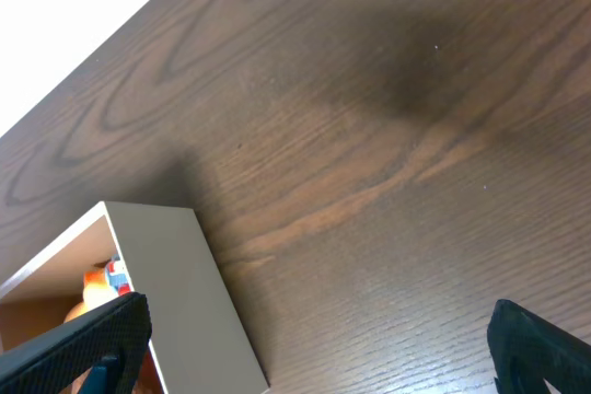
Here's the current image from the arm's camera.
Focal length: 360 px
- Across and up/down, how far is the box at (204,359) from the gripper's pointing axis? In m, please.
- left: 0.083 m, then down: 0.149 m
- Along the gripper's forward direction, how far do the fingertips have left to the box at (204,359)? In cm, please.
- approx. 11.6 cm
